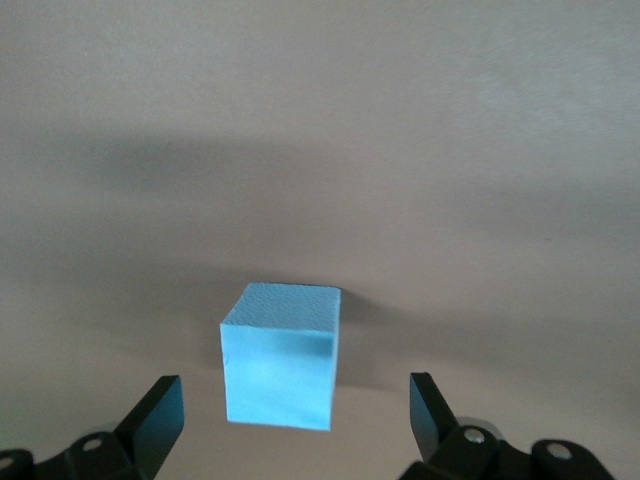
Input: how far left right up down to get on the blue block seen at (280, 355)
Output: left by 1.0 cm; up by 0.1 cm
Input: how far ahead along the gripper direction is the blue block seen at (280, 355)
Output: roughly 2.7 cm
